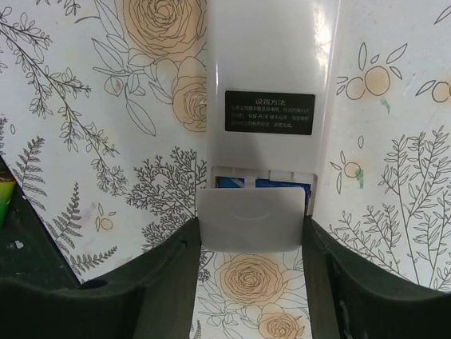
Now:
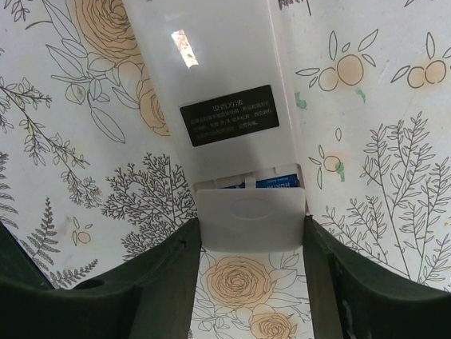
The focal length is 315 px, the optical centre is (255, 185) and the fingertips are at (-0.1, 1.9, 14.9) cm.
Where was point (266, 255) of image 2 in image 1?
[279, 255]
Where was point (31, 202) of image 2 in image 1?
[60, 186]
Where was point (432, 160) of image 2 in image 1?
[450, 173]
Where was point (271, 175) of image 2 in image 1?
[288, 179]
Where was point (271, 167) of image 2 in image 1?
[290, 171]
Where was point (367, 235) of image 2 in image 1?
[381, 243]
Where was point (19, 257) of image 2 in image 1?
[42, 238]
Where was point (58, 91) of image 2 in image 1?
[98, 82]
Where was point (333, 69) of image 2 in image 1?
[360, 79]
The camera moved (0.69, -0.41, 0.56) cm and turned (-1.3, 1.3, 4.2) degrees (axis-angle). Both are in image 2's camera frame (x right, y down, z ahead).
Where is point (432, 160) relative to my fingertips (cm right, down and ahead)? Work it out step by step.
Match in image 1: (450, 173)
Lens distortion: small
Corrected for the turn = (450, 173) rotated by (1.3, -1.3, -4.2) degrees = (439, 152)
Parallax in y = 152 - 160 = -8 px, too small to triangulate
Depth: about 15.0 cm
Right of the camera = (x - centre x) * depth / focal length = (432 - 255) * 15.0 / 315 = 8.4 cm
Down from the camera = (y - centre y) * depth / focal length = (160 - 185) * 15.0 / 315 = -1.2 cm
Offset = (right, down, depth) - fingertips = (8.4, -1.2, 15.0) - (-0.1, 1.9, 14.9) = (8.5, -3.1, 0.1) cm
Between the fingers? no
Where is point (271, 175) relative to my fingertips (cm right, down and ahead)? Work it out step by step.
Match in image 1: (288, 179)
Lens distortion: small
Corrected for the turn = (288, 179) rotated by (1.3, -1.3, -4.2) degrees = (280, 170)
Parallax in x = 280 - 271 = 9 px, too small to triangulate
Depth: about 13.8 cm
Right of the camera = (x - centre x) * depth / focal length = (271 - 255) * 13.8 / 315 = 0.7 cm
Down from the camera = (y - centre y) * depth / focal length = (175 - 185) * 13.8 / 315 = -0.4 cm
Offset = (right, down, depth) - fingertips = (0.7, -0.4, 13.8) - (-0.1, 1.9, 14.9) = (0.8, -2.3, -1.1) cm
Between the fingers? no
